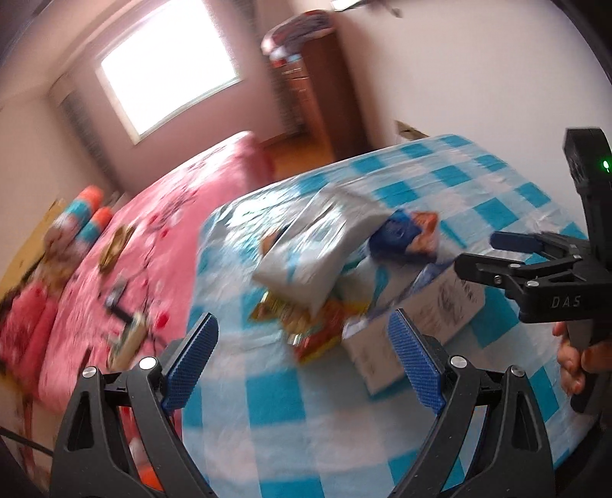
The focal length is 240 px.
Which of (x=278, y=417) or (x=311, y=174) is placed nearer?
(x=278, y=417)

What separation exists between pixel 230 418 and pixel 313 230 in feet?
0.681

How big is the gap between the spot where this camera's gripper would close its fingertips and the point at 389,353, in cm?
7.8

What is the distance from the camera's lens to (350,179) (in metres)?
0.392

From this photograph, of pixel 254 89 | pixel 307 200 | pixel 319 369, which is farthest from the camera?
pixel 254 89

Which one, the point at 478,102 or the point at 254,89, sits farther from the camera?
the point at 254,89

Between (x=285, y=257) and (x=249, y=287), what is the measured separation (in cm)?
9.3

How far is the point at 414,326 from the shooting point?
0.091 m

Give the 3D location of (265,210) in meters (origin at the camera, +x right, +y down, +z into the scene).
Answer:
(-0.066, -0.070, 0.404)

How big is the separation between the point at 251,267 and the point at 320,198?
0.134 meters

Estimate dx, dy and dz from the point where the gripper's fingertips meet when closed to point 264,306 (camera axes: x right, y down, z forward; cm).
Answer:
(-3.7, 2.0, 9.1)

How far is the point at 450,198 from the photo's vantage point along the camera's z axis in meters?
0.287

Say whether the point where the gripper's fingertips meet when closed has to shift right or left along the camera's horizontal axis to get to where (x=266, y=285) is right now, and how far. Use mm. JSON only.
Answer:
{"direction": "left", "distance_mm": 37}

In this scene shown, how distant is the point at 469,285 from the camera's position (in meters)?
0.165

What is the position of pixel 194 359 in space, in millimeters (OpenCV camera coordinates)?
(-45, 46, 83)

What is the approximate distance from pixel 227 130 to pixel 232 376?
2625 millimetres

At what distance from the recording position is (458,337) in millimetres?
169

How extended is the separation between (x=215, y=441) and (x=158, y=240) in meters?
0.749

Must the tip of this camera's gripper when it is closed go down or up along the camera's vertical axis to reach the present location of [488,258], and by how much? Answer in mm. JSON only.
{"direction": "up", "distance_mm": 30}

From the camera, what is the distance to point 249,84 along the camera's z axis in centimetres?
198.2

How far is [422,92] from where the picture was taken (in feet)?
2.350

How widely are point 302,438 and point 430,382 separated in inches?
5.94

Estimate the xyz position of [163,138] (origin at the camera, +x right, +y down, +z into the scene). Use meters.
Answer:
(-1.587, -1.278, 2.116)

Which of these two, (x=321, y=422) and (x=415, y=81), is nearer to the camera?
(x=321, y=422)

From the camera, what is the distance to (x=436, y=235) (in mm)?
200

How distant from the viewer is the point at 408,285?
0.192 m

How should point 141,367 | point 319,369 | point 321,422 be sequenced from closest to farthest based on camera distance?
1. point 141,367
2. point 321,422
3. point 319,369
